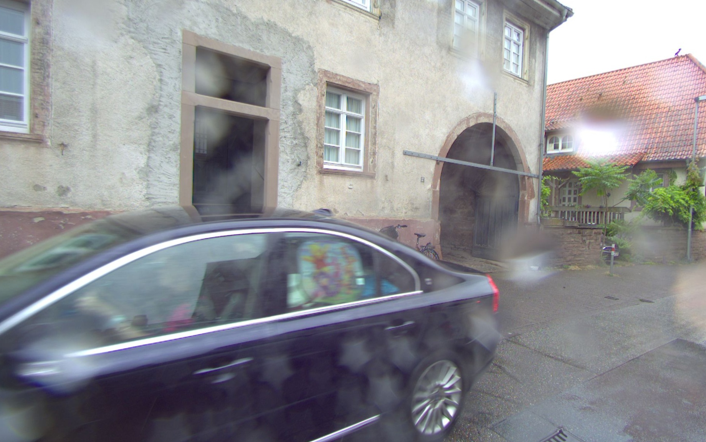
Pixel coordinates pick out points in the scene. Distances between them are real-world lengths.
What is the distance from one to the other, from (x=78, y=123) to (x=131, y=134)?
56 centimetres

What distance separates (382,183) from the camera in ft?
24.7

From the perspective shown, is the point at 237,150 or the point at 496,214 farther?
the point at 496,214

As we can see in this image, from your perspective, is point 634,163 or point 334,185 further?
point 634,163

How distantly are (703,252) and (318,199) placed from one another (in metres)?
20.4

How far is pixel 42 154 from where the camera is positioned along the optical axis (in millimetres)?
4484

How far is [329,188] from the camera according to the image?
681 centimetres

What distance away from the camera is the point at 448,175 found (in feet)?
42.7

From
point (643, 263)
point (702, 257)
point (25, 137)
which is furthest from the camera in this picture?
point (702, 257)

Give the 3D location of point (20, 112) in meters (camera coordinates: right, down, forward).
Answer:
(-3.88, -1.22, 4.51)

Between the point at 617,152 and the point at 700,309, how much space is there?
1364 cm

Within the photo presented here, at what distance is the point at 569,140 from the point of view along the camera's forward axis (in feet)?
66.0

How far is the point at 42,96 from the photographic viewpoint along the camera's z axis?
4.46 metres

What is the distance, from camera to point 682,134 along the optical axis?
54.7 ft

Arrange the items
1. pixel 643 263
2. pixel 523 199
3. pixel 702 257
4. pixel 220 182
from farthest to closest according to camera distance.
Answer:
pixel 702 257 > pixel 643 263 > pixel 523 199 > pixel 220 182

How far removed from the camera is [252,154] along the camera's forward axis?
7.63m

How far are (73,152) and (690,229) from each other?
67.9ft

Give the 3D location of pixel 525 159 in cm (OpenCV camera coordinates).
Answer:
(490, -168, 1065)

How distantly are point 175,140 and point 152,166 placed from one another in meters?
0.47

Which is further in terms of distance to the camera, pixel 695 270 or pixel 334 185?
pixel 695 270

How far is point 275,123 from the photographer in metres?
6.14

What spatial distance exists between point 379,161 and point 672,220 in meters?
14.6

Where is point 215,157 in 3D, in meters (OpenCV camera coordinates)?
(-2.70, -1.19, 7.49)
